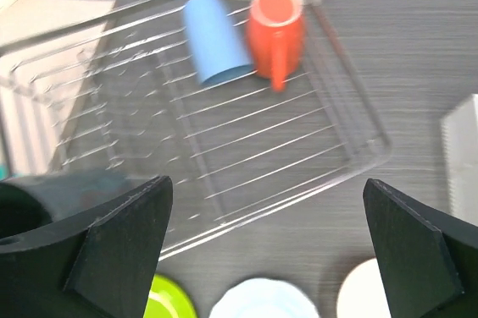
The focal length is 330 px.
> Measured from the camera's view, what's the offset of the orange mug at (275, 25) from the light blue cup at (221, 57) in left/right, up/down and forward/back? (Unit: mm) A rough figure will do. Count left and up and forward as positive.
[-68, +30, -26]
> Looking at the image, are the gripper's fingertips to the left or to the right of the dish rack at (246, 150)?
right
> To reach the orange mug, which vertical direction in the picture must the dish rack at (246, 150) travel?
up
